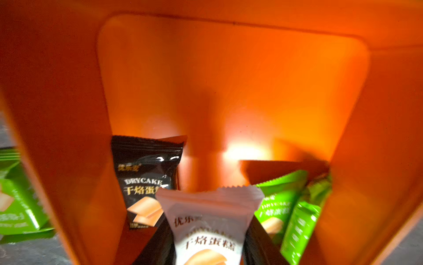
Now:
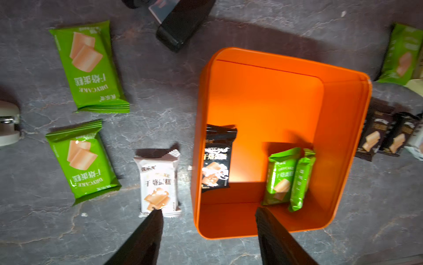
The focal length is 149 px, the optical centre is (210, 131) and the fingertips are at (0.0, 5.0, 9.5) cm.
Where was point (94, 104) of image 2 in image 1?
out of view
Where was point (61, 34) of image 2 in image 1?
out of view
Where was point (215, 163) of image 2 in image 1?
[149, 199]
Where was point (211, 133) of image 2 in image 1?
[136, 153]
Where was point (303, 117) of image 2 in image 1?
[318, 118]
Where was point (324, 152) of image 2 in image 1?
[353, 180]
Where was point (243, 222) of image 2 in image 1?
out of view
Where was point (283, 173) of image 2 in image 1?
[271, 210]
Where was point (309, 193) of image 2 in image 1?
[315, 245]
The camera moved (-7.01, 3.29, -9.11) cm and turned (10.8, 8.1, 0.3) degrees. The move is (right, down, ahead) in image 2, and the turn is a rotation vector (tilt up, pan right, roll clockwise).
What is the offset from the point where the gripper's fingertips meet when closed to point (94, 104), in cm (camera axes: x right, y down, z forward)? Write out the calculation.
Match in image 1: out of view, so can't triangulate
Depth ≈ 15.6 cm
Right of the camera = (x − centre x) × depth / focal length = (94 − 210) × 15.6 / 149 = -12.1 cm
Down from the camera = (y − centre y) × depth / focal length = (104 − 131) × 15.6 / 149 = -2.8 cm
From the fingertips = (right, down, depth) − fingertips = (-12.1, -2.8, 15.6) − (0.0, 5.0, 9.5) = (-12.1, -7.8, 6.1) cm
Between the fingers? no
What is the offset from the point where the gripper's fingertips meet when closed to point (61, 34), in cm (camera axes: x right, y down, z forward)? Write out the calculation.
Match in image 1: out of view, so can't triangulate
Depth ≈ 13.7 cm
Right of the camera ≈ -13.7 cm
Down from the camera ≈ -8.4 cm
From the fingertips = (right, down, depth) − fingertips = (-13.7, -8.4, 13.7) − (0.0, 5.0, 9.5) = (-13.7, -13.4, 4.2) cm
Between the fingers? no
